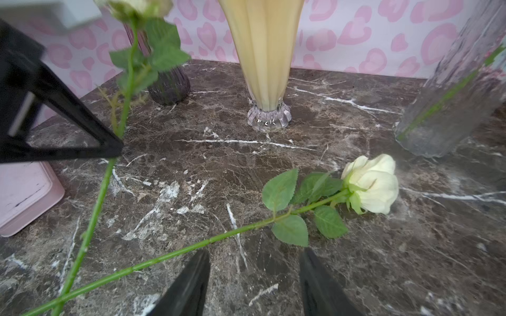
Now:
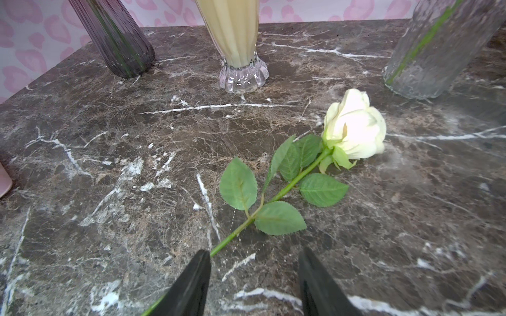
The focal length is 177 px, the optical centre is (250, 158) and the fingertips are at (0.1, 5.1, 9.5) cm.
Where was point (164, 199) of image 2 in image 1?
[198, 224]
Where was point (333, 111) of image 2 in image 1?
[360, 163]
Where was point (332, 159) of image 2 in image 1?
[346, 200]
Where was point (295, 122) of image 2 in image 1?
[314, 165]
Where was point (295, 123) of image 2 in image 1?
[314, 166]
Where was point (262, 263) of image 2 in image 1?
[284, 294]
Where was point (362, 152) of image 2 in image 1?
[372, 206]
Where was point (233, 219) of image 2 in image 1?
[259, 250]
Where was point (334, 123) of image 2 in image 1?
[361, 174]
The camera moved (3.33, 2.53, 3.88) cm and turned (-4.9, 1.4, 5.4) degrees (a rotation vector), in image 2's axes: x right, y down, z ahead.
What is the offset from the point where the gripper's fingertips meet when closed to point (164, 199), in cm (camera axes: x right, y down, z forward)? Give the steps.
Match in image 1: (198, 224)
Lens distortion: small
Without the rotation = (198, 224) rotated by (4.9, -1.4, -5.4) degrees = (200, 212)
Disparity in x = 200 - 164 = 36 px
Pixels from centre = 200 - 250 = -50 px
Depth = (focal length × move right - pixels from centre × move ahead) / disparity = (177 × 3.33 - (-50) × 3.88) / 36 = (589.41 - (-194)) / 36 = 783.41 / 36 = 21.8 cm
Right of the camera ≈ -10.6 cm
Down from the camera ≈ 4.8 cm
From the fingertips = (right, down, depth) - fingertips = (-10.6, 4.8, 21.8) - (0.1, 5.1, 9.5) = (-10.7, -0.3, 12.3) cm
Would the fingertips close on that exact spot? no
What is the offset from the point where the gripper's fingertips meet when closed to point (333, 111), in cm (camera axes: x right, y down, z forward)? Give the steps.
Match in image 1: (360, 163)
Lens distortion: small, but non-square pixels can throw off triangulation
Depth ≈ 20.5 cm
Right of the camera ≈ 9.5 cm
Down from the camera ≈ -5.1 cm
From the fingertips = (right, down, depth) - fingertips = (9.5, -5.1, 20.5) - (0.1, 5.1, 9.5) = (9.4, -10.2, 11.0) cm
Would the fingertips close on that exact spot? no
